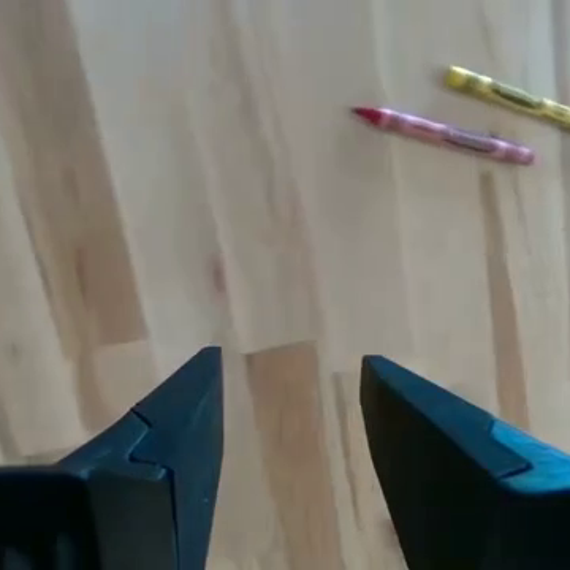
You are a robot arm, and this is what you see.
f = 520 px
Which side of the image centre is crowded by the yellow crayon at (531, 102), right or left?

right

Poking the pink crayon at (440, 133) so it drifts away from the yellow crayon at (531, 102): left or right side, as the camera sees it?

right

